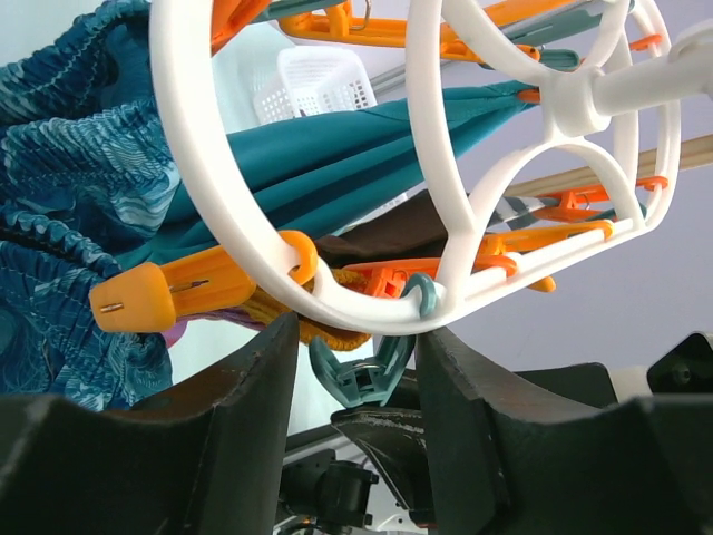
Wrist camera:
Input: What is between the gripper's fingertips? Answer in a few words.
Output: a grey-teal clip
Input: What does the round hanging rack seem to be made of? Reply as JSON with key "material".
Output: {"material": "plastic"}
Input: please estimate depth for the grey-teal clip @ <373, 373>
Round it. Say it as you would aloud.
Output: thirteen centimetres
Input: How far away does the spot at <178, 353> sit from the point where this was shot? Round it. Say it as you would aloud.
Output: fifty-one centimetres
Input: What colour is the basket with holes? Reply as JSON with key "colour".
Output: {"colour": "white"}
